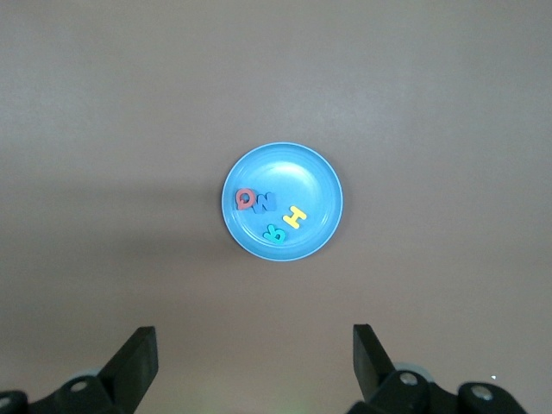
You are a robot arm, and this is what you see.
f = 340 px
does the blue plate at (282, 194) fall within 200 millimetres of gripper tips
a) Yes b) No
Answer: b) No
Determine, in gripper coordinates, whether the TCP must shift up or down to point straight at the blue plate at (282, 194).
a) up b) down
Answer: a) up
